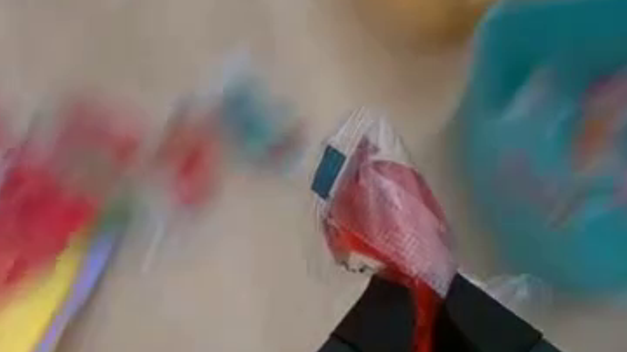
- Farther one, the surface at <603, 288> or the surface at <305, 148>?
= surface at <305, 148>
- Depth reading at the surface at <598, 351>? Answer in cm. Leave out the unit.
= 27.2
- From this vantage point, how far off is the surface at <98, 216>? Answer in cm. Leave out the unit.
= 27.0
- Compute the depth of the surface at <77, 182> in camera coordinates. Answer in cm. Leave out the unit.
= 27.6
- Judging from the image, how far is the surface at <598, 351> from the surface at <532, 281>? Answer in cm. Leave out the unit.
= 5.1
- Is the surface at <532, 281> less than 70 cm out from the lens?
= Yes
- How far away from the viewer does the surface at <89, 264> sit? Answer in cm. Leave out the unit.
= 25.9
